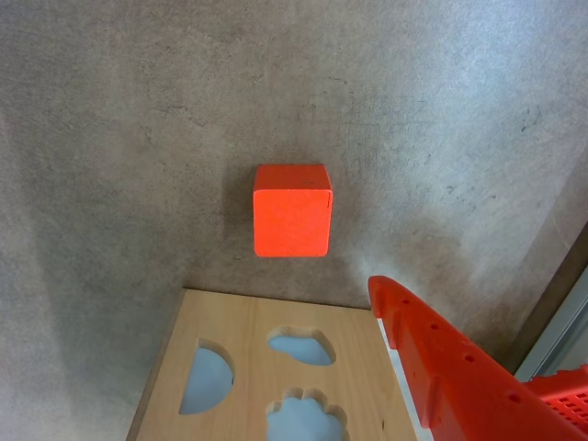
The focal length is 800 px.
Give a pixel on the red cube, and its distance along the optical axis in centimetres. Answer: (293, 210), 25.4 centimeters
checking depth order, point (537, 183) or the crumpled bag nearer the camera? Answer: Crumpled bag not visible
Kindly provide the distance between point (202, 78) and point (74, 96). Answer: ~3.9 centimeters
